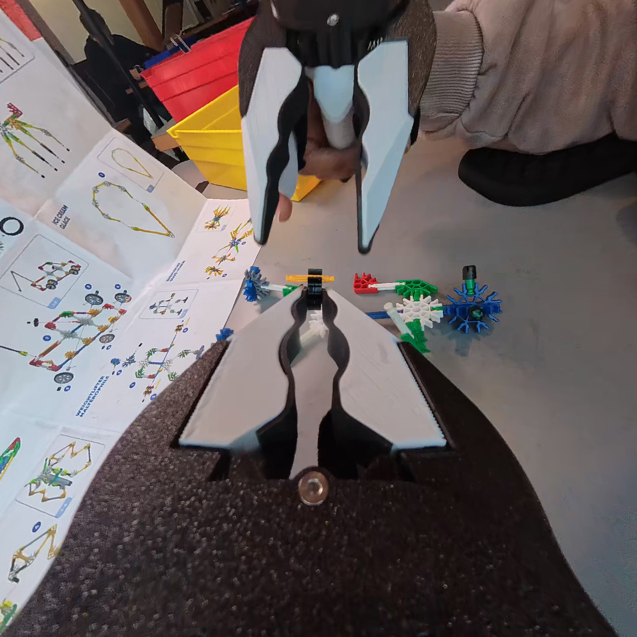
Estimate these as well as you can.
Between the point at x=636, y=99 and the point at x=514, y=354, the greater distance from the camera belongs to the point at x=636, y=99.
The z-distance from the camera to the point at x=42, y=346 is 29.6 cm.
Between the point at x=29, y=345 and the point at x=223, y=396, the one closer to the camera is the point at x=223, y=396.
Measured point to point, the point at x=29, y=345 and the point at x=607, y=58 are 58.7 cm apart.
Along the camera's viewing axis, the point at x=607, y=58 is 20.7 cm out.
